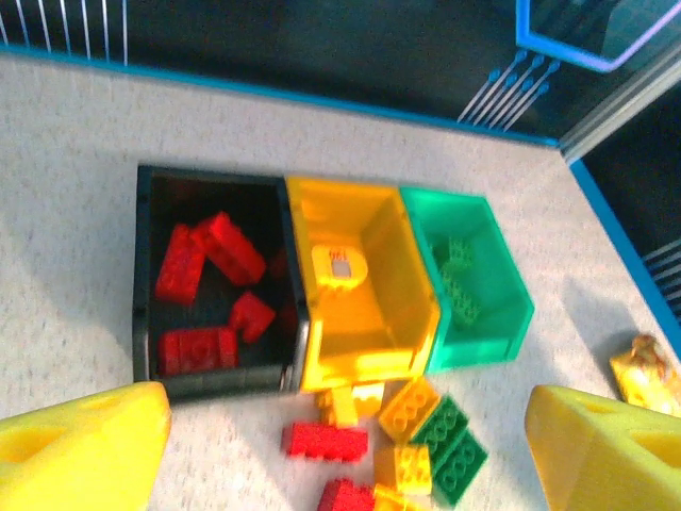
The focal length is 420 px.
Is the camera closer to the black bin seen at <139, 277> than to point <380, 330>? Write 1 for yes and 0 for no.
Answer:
1
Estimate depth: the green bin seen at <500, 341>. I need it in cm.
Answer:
Approx. 42.2 cm.
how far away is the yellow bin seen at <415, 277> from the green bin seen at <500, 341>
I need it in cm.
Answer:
Approx. 12.3 cm.
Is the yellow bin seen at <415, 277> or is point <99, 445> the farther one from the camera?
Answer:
The yellow bin seen at <415, 277>.
